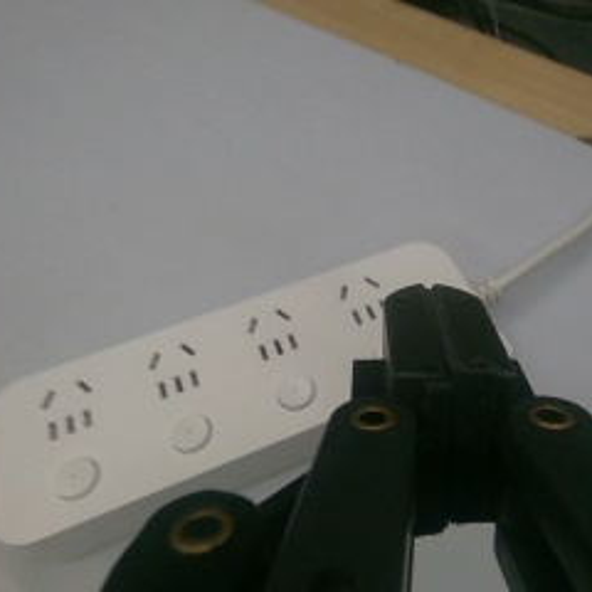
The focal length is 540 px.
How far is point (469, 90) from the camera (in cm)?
40.1
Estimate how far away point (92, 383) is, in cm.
21.8
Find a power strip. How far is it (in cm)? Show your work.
Location: (186, 413)
Opposite edges: (197, 319), (256, 481)
Apparent size = √((256 - 197)² + (481 - 319)²) = 172 px
Real size ≈ 7.4 cm
Depth = focal length · real size / apparent size = 540 · 7.4 / 172 = 23.2 cm
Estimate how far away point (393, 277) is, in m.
0.250
